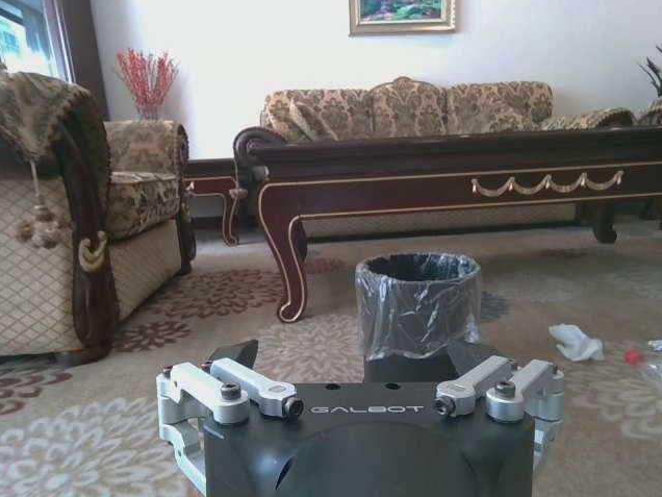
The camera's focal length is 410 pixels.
> How far does the bin seen at (417, 305) lie from the point of view of this shot?
A: 66.9 cm B: 102.2 cm C: 43.8 cm D: 156.2 cm
A
> How much further from the lens than the paper wad seen at (576, 342) is the point at (347, 162)?
A: 2.2 cm B: 10.2 cm C: 4.7 cm D: 22.0 cm
D
> Give the 3D distance separating the bin seen at (417, 305) and the paper wad seen at (576, 342).
A: 48.3 cm B: 24.7 cm C: 94.5 cm
A
> Judging from the image, how far is the point at (324, 88) from the point at (603, 332)?
A: 119.5 cm B: 559.0 cm C: 258.5 cm
C
> Of the point at (535, 275) and the point at (120, 193), which lies nearer to the camera?
A: the point at (535, 275) B: the point at (120, 193)
B
> Going by depth from the camera, is the point at (324, 88) the nearer one relative to the point at (603, 332)?
A: Yes B: No
B
